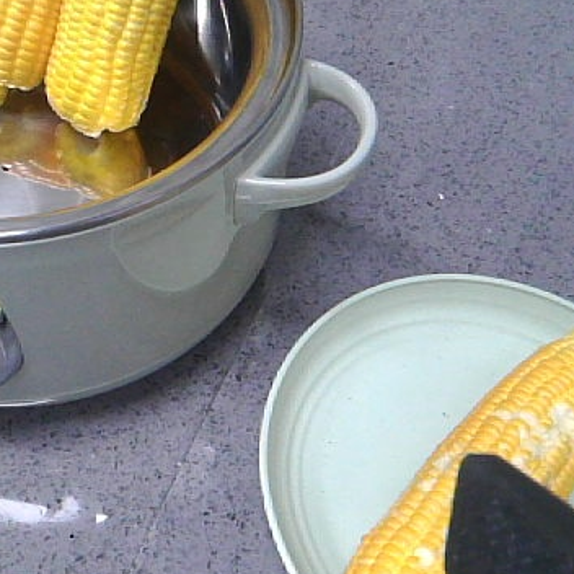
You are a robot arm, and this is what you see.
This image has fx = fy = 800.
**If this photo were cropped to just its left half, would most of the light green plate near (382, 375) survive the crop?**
no

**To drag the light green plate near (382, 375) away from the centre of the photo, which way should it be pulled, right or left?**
right

